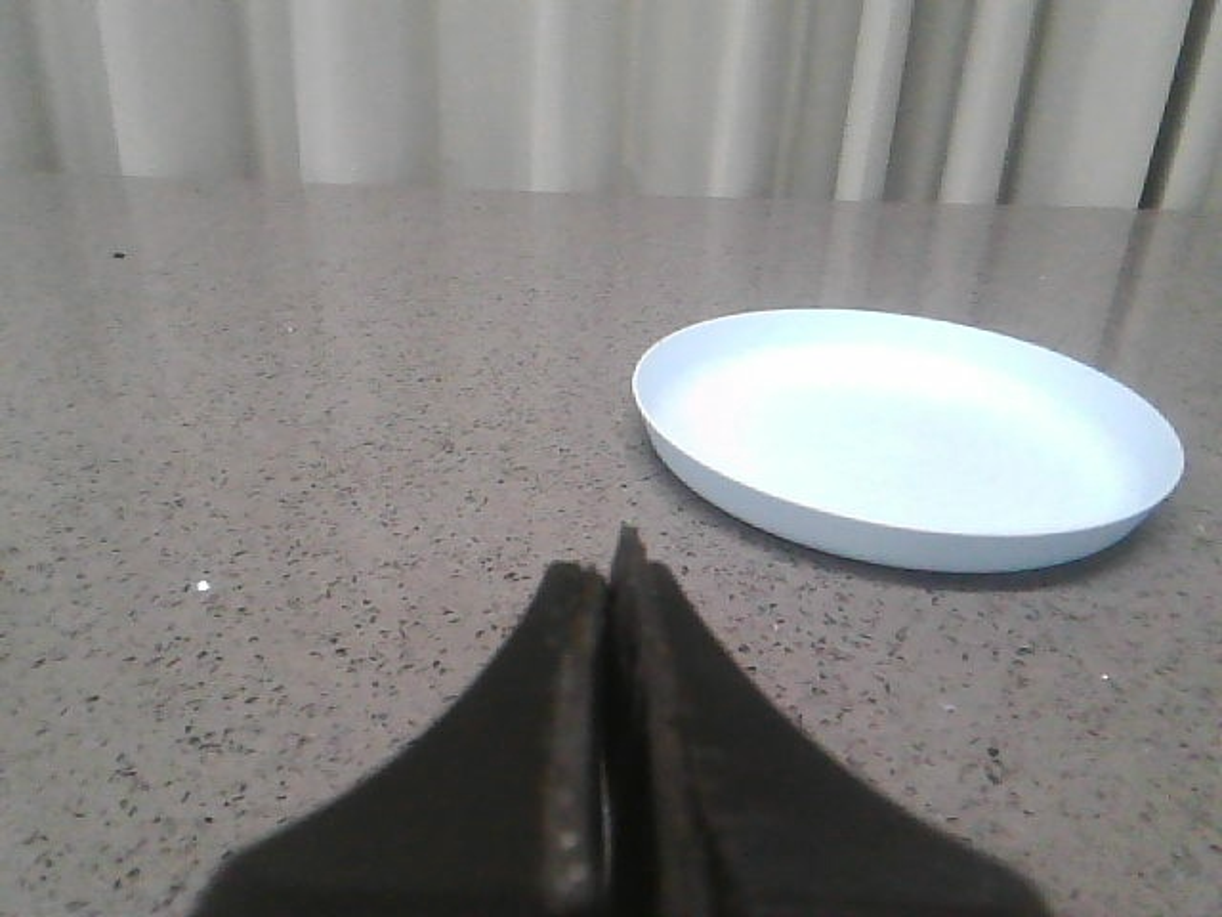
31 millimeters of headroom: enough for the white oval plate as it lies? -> Yes
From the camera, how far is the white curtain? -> About 735 millimeters.
